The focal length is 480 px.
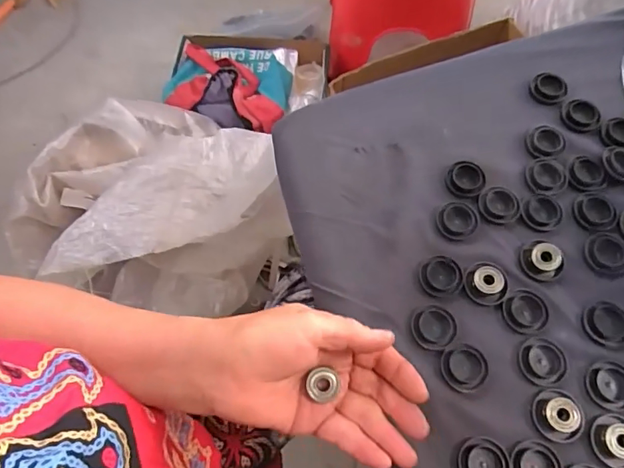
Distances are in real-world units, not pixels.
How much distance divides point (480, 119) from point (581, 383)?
0.23 meters

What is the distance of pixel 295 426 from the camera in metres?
0.31

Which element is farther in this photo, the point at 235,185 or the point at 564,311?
the point at 235,185

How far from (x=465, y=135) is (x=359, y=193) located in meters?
0.11

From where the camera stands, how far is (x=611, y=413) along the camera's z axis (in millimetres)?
334

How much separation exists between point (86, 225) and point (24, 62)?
0.83 meters

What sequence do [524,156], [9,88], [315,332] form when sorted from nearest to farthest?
1. [315,332]
2. [524,156]
3. [9,88]

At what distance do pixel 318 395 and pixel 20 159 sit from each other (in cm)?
100.6

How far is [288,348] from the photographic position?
28.0 cm

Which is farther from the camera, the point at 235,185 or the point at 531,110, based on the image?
the point at 235,185

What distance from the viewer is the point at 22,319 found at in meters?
0.32

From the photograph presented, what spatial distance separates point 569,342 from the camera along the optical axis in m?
0.35

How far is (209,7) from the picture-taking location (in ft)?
3.74

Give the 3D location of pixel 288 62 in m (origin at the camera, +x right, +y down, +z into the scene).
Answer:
(-0.050, -0.360, 1.007)

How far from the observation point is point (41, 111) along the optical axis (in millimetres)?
1099

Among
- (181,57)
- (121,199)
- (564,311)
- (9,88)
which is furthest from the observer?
(9,88)

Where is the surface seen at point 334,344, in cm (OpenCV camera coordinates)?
(1.4, 6.7, 29.2)

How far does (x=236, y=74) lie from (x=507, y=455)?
79.6 centimetres

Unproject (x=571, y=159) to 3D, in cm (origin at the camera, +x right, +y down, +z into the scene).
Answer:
(22.3, -6.4, 41.1)

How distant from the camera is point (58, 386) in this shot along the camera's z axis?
26.7 cm

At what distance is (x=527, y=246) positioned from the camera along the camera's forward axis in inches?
15.00

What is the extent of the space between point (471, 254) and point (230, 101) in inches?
25.43

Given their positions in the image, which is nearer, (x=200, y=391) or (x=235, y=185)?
(x=200, y=391)
